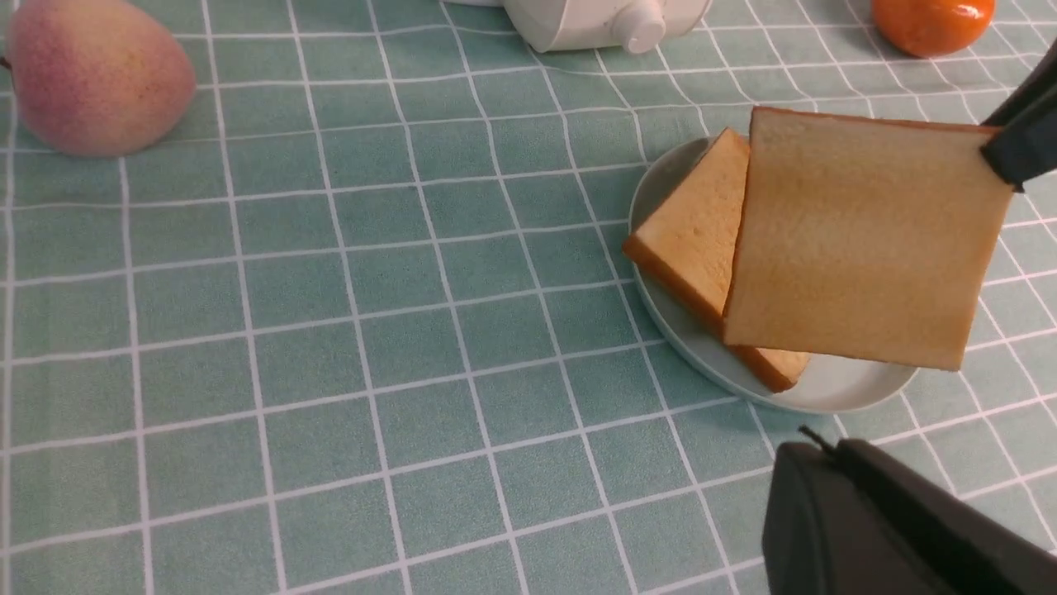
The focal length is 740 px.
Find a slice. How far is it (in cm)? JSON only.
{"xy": [879, 197], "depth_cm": 31.2}
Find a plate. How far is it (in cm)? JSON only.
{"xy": [846, 385], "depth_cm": 43.3}
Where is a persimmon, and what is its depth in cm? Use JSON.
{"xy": [930, 27], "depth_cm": 53.9}
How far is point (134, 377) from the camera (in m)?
0.32
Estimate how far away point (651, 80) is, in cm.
52.0
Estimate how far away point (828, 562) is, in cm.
8.6
